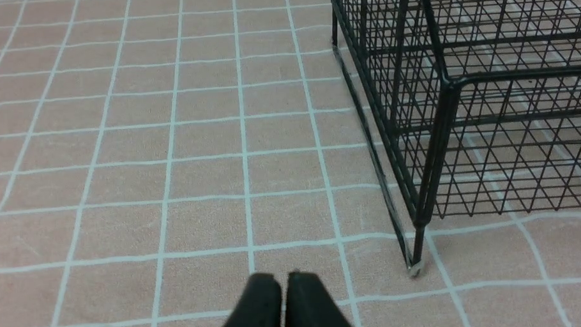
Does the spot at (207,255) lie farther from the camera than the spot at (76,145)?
no

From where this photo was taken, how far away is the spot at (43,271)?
29.5 centimetres

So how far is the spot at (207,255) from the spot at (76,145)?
13.3 centimetres

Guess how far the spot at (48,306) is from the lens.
27.9 centimetres

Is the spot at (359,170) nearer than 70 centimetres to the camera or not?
yes

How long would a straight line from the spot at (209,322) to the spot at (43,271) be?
9.5 centimetres

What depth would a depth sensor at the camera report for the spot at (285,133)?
38.0 centimetres

